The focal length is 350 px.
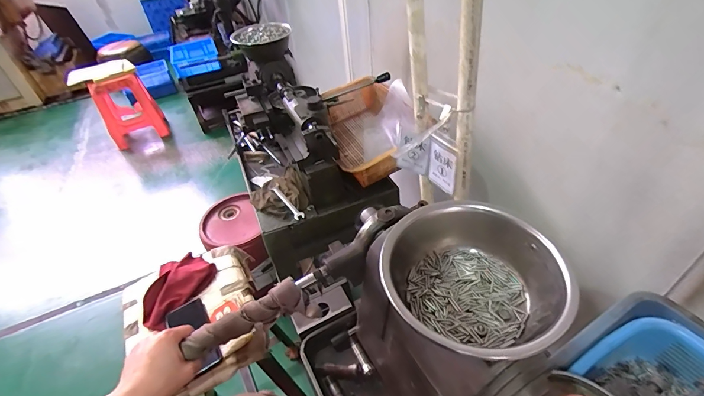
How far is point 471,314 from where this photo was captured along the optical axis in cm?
37.0

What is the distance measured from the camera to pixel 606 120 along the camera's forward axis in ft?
2.142

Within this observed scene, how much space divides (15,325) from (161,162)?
4.384 feet

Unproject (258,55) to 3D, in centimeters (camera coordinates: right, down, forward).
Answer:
(-26.7, -40.5, 100.2)

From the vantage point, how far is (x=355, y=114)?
1.243 m

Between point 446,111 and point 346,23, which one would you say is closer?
point 446,111

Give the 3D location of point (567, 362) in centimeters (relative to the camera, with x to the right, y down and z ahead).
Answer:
(29.7, 22.6, 48.4)

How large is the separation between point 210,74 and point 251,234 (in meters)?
1.741

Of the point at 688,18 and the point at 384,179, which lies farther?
the point at 384,179

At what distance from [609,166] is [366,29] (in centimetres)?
105.6

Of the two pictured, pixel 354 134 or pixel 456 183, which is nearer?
pixel 456 183

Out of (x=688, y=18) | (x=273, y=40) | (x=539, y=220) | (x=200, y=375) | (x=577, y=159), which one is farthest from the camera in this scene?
(x=273, y=40)

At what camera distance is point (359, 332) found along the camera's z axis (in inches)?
25.85

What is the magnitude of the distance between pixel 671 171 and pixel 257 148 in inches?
41.23

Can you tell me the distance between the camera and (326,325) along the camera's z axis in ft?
2.156

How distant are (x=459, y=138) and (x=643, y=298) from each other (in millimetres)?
361

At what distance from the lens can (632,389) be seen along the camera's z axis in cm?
41.5

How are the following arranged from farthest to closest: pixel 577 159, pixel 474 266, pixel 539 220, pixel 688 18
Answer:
1. pixel 539 220
2. pixel 577 159
3. pixel 688 18
4. pixel 474 266

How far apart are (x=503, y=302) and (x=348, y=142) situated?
2.756 ft

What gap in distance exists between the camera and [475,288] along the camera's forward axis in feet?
1.288

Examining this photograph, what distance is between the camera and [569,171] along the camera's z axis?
0.763 metres

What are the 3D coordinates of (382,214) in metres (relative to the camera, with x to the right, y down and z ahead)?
(0.043, 0.023, 0.498)

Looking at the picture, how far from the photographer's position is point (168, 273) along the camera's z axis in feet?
2.552
